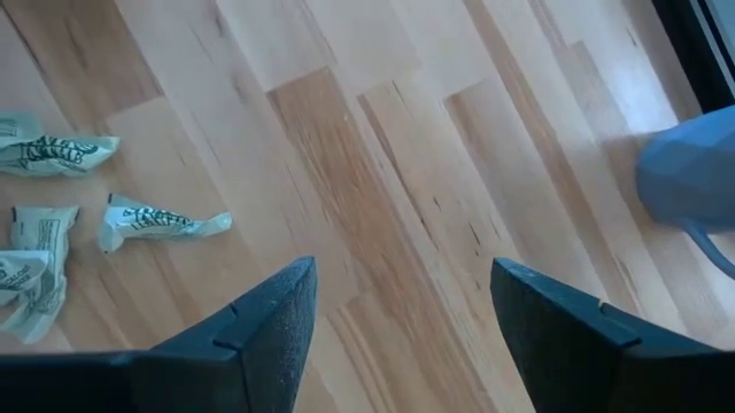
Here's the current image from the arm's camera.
Measure point <419, 188> to point <138, 271>, straight line. (Unit: cm) Format: JSON
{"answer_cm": 14.9}
Say the depth of point <578, 109>. (Unit: cm) Format: JSON
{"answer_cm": 24.3}
What's the distance from my viewpoint to point <138, 271>? (Unit: cm) Format: JSON
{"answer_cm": 17.6}
